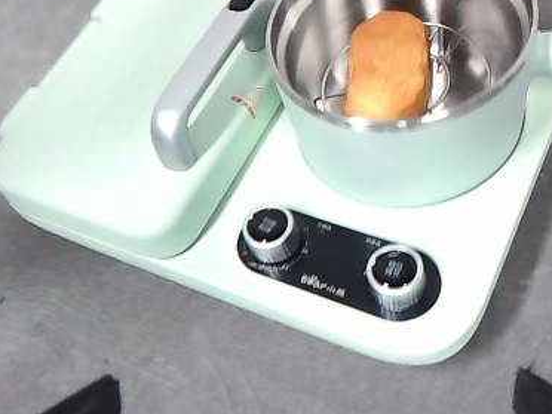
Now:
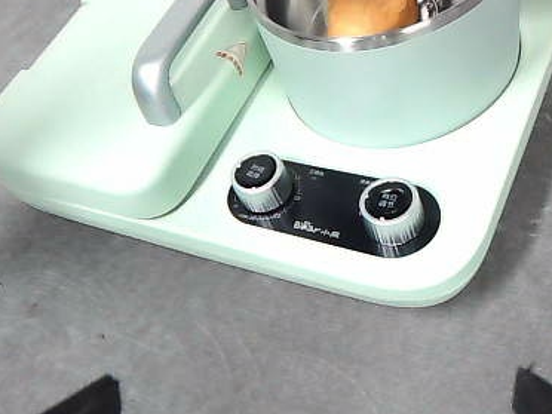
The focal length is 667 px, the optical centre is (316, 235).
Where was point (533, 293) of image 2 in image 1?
[520, 354]
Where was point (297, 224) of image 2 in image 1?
[304, 278]
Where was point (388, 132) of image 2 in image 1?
[395, 196]
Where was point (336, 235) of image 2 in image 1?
[341, 293]
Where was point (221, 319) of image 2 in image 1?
[224, 355]
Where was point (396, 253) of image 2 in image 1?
[398, 316]
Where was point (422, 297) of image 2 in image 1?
[418, 359]
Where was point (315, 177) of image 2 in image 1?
[323, 231]
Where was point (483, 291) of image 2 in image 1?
[473, 348]
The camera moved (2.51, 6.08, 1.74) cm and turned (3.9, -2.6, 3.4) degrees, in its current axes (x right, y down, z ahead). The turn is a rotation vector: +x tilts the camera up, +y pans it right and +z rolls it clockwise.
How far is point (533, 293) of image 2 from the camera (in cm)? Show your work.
Match in image 1: (520, 354)
Lens distortion: small
Without the rotation = (520, 354) rotated by (-3.9, 2.6, -3.4) degrees = (565, 390)
Disparity in y = 390 − 293 = 97 px
Pixels from centre = 390 − 235 = 155 px
Depth = (focal length × move down − pixels from centre × move ahead) / disparity = (667 × 6.08 − 155 × 1.74) / 97 = (4055.36 − 269.7) / 97 = 3785.66 / 97 = 39.0 cm
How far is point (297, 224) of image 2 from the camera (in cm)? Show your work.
Match in image 1: (304, 278)
Lens distortion: small
Without the rotation = (304, 278) rotated by (-3.9, 2.6, -3.4) degrees = (338, 324)
Disparity in y = 324 − 224 = 100 px
Pixels from centre = 324 − 235 = 89 px
Depth = (focal length × move down − pixels from centre × move ahead) / disparity = (667 × 6.08 − 89 × 1.74) / 100 = (4055.36 − 154.86) / 100 = 3900.5 / 100 = 39.0 cm
